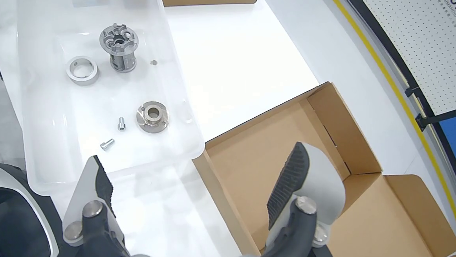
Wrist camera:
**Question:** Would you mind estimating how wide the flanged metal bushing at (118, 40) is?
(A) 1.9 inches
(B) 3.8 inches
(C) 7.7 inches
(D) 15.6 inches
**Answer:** A

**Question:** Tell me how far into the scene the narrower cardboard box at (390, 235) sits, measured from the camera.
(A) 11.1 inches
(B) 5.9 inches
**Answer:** A

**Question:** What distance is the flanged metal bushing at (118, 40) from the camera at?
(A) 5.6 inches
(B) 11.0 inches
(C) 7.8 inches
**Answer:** B

